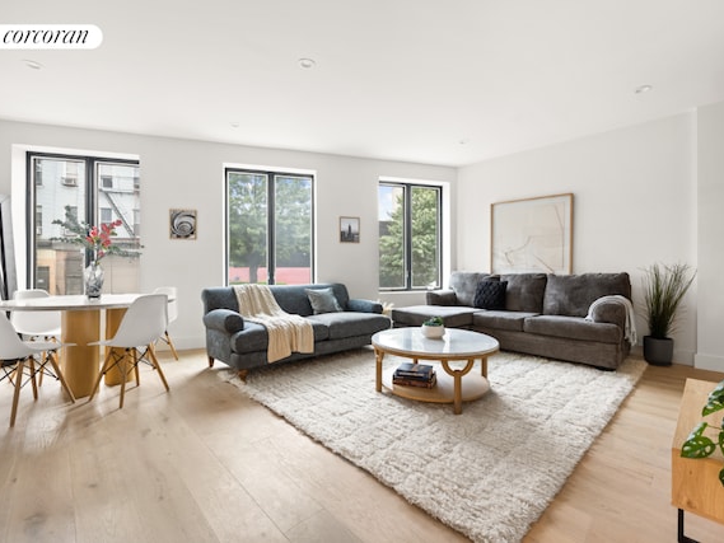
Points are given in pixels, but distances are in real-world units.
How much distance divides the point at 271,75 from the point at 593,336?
3.84m

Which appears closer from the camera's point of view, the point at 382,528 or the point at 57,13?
the point at 382,528

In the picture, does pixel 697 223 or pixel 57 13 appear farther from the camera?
pixel 697 223

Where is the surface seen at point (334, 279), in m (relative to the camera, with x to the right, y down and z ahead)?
(-0.41, 0.11, 5.63)

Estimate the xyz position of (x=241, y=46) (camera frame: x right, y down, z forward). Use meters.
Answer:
(-0.86, -1.60, 2.71)

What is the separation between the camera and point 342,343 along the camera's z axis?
4155 millimetres

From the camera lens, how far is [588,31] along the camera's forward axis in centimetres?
250

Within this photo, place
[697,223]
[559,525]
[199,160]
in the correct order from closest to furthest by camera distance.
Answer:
[559,525] < [697,223] < [199,160]

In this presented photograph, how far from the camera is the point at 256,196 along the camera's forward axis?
5447 millimetres

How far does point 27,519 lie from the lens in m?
1.66

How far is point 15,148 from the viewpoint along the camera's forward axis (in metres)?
4.28

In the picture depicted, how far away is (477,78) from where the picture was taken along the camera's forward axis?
316 centimetres

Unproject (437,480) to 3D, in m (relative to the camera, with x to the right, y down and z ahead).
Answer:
(0.37, 1.03, 1.86)

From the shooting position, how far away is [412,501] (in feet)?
5.61

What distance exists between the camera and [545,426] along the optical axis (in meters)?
2.44

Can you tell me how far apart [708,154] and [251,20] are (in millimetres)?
4412

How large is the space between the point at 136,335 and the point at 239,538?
6.64ft

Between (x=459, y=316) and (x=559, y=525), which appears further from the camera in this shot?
(x=459, y=316)

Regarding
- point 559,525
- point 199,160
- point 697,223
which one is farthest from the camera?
point 199,160

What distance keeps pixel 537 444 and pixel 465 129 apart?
354 centimetres

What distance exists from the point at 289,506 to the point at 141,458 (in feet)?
3.28

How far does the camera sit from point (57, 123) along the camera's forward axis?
427 centimetres

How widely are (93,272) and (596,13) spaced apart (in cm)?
425
